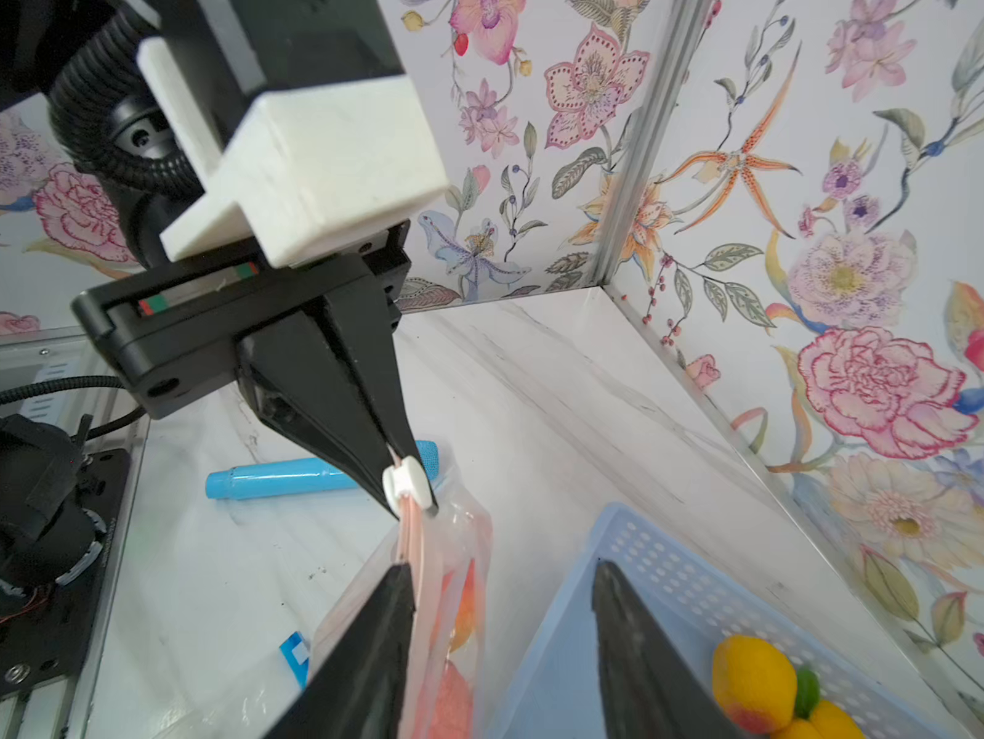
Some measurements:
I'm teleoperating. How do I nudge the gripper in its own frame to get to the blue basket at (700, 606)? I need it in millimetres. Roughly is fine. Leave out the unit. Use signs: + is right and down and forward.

[188, 286, 189]

